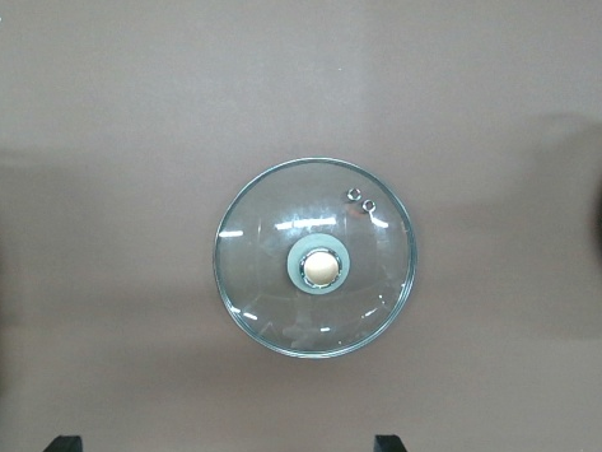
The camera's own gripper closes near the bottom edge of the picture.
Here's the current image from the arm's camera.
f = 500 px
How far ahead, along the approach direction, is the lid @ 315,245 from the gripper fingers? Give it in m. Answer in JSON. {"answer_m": 0.395}
